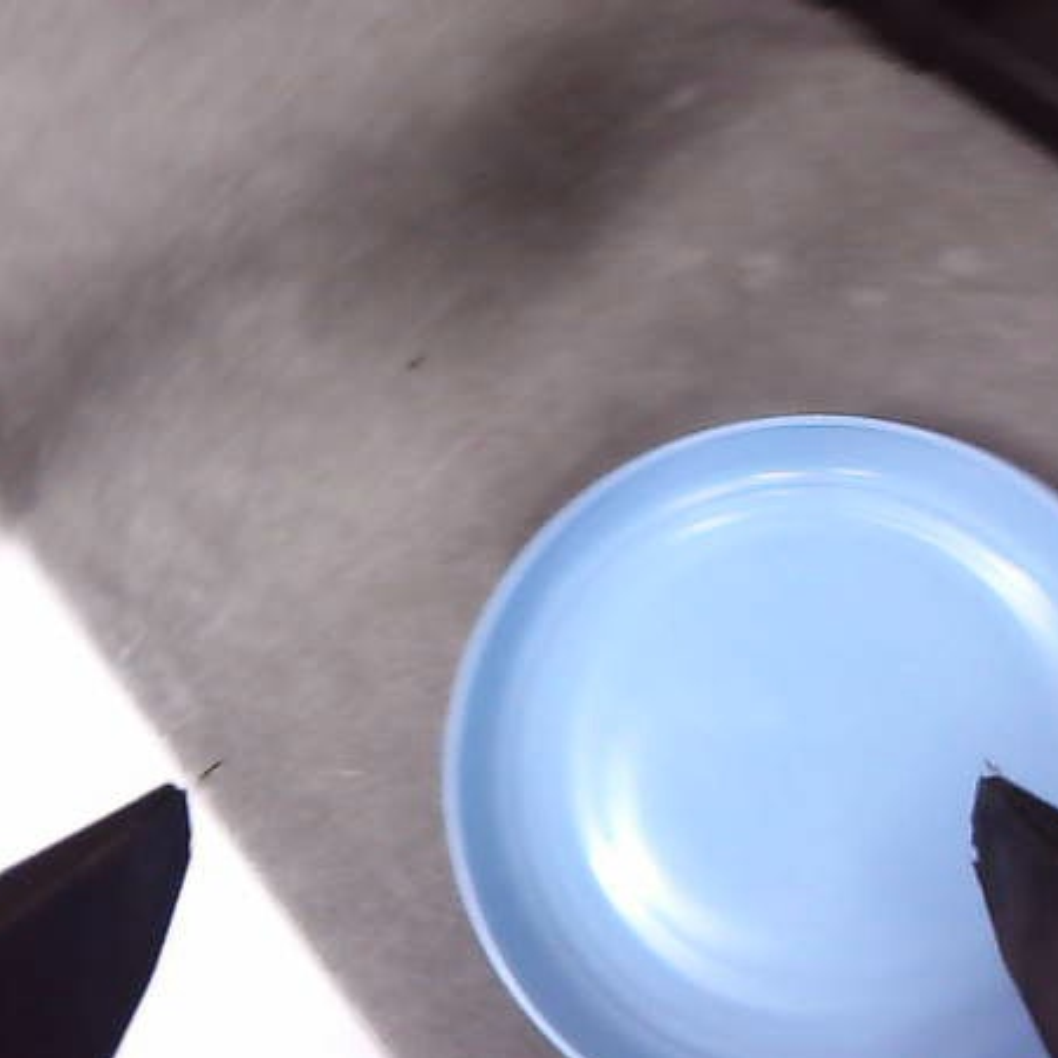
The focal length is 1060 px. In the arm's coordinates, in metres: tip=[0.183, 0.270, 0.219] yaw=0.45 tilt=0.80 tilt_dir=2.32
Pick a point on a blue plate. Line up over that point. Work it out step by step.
Blue plate: at (746, 675)
Spot straight below the gripper: (774, 917)
Error right in the picture ≈ -0.004 m
Error up in the picture ≈ 0.067 m
Picture right, in the arm's axes = (cos(yaw), sin(yaw)) = (cos(0.45), sin(0.45)) = (0.900, 0.435)
Picture up, in the arm's axes = (-sin(yaw), cos(yaw)) = (-0.435, 0.900)
Move = error right × picture right + error up × picture up = -0.004 × (0.900, 0.435) + 0.067 × (-0.435, 0.900) = (-0.033, 0.059) m
Goal = tip + move = (0.183, 0.270) + (-0.033, 0.059) = (0.150, 0.329) m
Distance to move = √((-0.033)² + 0.059²) = 0.068 m
Lined up to begin with (within 0.02 m)? 0.068 ≥ 0.02, so no
